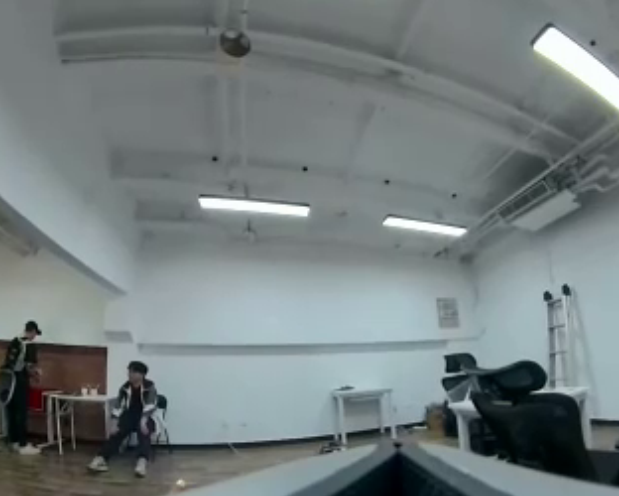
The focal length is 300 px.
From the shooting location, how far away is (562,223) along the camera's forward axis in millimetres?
3241

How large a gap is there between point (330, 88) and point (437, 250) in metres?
3.532

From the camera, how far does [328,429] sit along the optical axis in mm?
3966

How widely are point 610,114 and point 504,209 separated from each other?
5.907ft

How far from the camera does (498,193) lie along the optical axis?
378.6cm

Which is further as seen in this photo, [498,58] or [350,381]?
[350,381]

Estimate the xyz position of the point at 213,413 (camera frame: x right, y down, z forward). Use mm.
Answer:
(-1446, 2221, 3902)

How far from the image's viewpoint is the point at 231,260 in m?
4.690

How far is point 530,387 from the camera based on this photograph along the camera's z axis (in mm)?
743

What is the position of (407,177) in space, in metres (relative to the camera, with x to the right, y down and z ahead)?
(1.233, -0.951, 3.784)

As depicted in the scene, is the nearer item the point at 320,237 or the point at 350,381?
the point at 350,381

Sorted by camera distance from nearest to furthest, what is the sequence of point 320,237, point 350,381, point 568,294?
point 568,294
point 350,381
point 320,237

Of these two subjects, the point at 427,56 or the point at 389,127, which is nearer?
the point at 427,56

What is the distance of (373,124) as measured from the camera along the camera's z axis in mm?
3084

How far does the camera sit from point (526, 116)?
95.76 inches

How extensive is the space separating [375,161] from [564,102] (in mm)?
2255

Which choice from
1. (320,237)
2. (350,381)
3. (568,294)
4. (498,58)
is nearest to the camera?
(498,58)

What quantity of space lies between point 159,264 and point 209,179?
5.203 feet

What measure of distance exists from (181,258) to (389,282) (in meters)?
3.279

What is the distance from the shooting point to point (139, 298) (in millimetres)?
4300

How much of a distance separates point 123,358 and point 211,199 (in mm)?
2596

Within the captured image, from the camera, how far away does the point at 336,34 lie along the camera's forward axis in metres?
2.337

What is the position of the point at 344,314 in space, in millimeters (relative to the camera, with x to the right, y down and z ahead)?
(515, 1031, 4612)
